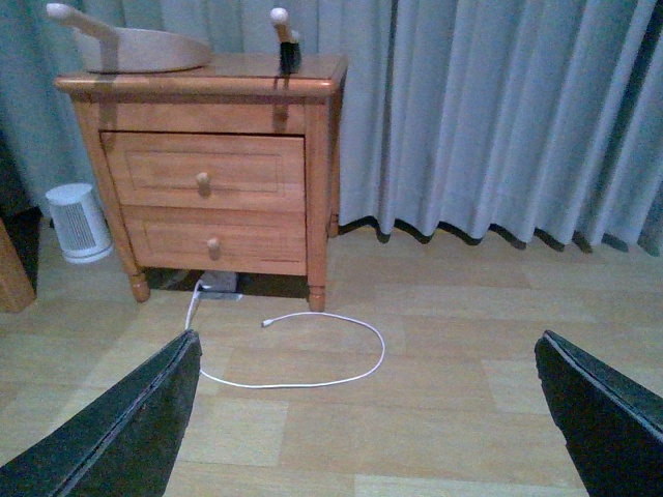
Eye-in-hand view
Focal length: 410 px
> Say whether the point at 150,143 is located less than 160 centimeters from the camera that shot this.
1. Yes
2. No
1. Yes
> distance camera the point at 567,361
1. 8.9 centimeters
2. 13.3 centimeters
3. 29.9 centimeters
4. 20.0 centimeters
1. 8.9 centimeters
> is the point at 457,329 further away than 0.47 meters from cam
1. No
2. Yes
2. Yes
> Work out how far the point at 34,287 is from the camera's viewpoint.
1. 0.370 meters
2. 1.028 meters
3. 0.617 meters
2. 1.028 meters
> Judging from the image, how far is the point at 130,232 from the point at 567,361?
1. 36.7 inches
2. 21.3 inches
1. 36.7 inches
